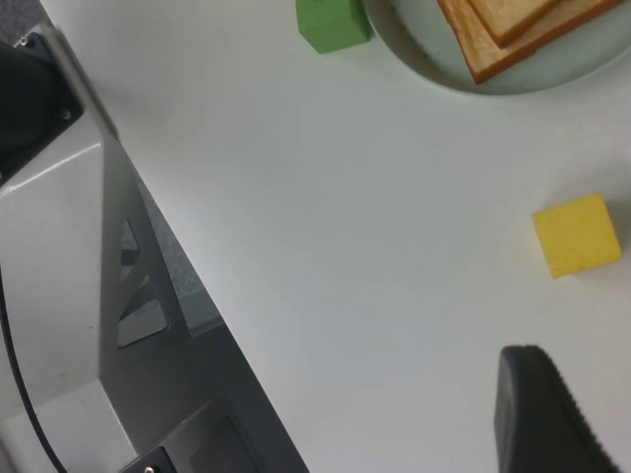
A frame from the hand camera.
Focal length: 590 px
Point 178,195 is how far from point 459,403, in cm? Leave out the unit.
23.4
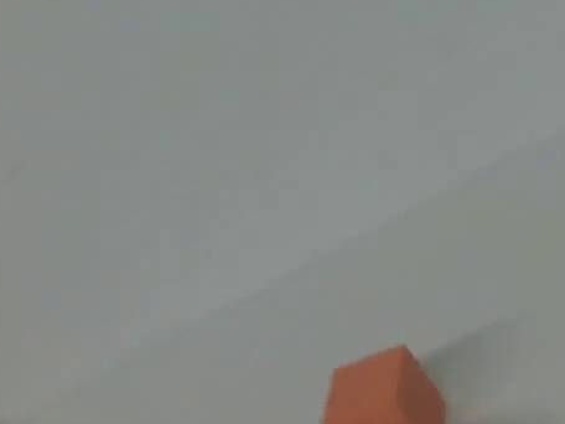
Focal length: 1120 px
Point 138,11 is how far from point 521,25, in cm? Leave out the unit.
18.9
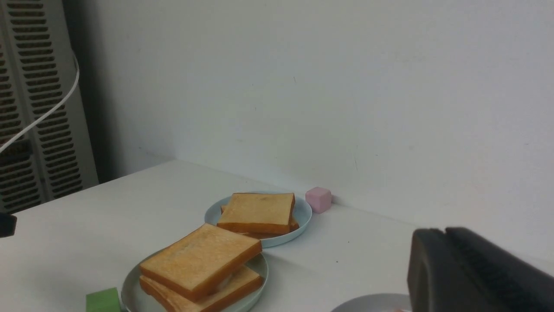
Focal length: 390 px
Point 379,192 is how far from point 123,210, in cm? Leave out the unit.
48.5
